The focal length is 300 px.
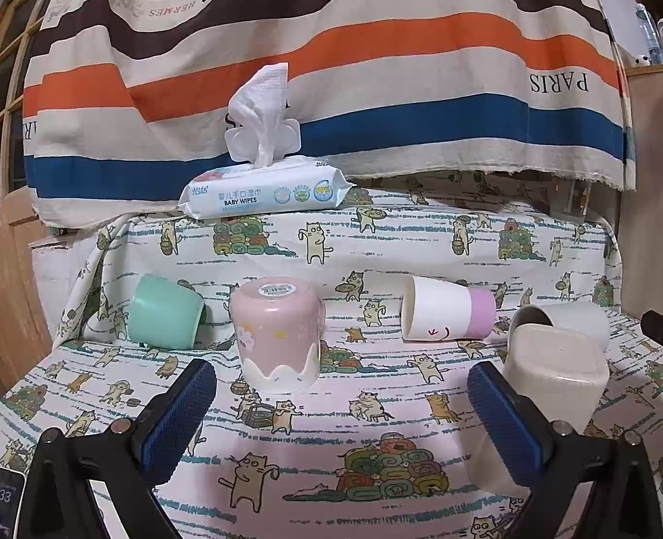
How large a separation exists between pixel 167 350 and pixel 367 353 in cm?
24.9

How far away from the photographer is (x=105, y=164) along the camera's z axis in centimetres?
31.8

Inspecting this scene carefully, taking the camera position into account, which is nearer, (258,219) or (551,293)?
(258,219)

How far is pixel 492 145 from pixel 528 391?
0.34 metres

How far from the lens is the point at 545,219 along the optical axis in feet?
1.30

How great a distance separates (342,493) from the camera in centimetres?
15.6

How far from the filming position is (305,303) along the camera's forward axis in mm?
259

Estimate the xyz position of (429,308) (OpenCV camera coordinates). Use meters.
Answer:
(0.108, 0.043, 0.317)

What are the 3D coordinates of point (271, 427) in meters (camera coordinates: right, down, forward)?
(-0.050, 0.129, 0.218)

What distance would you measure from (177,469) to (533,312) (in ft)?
1.16

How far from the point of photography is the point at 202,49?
29.7 cm

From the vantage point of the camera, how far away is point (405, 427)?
0.706 ft

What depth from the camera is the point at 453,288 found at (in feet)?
1.09

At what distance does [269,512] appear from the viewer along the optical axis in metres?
0.14

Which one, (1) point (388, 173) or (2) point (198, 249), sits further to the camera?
(1) point (388, 173)

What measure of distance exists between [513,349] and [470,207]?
36.3 centimetres

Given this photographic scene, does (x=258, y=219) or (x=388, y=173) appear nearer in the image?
(x=258, y=219)

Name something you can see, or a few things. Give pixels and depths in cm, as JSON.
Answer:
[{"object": "cat-print cloth", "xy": [341, 437], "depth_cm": 20.9}, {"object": "mint cup", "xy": [164, 312], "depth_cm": 31.9}, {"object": "striped hanging cloth", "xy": [341, 48], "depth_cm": 34.7}, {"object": "beige cup", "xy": [558, 379], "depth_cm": 10.9}, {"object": "pink cup", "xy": [277, 335], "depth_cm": 24.6}]
